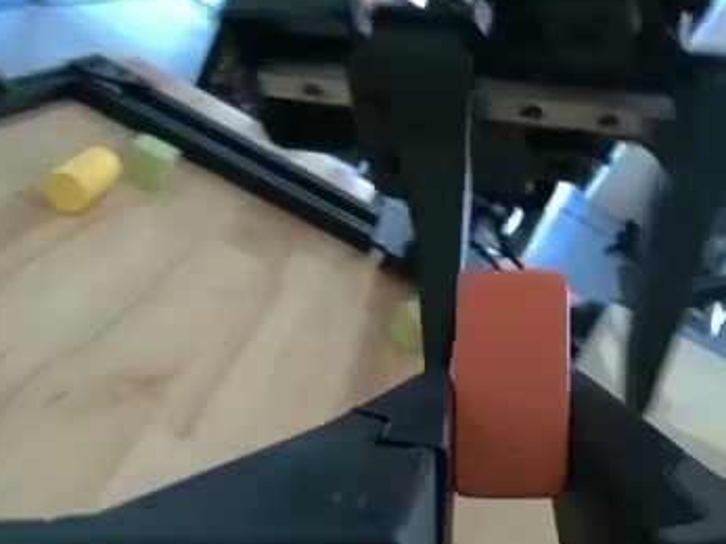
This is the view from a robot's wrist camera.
Depth reading at pixel (419, 13), in cm?
Answer: approximately 16.7 cm
Depth reading at pixel (312, 80), in cm?
Answer: approximately 18.3 cm
Depth reading at pixel (400, 38), in cm?
Answer: approximately 16.2 cm
Depth reading at pixel (618, 63), in cm?
Answer: approximately 16.0 cm
Depth reading at pixel (19, 130), in cm?
Answer: approximately 54.6 cm
Depth reading at pixel (55, 505), in cm?
Answer: approximately 30.1 cm
Find the distance between pixel (95, 406) and the camera. Use cm.
Answer: approximately 35.6 cm
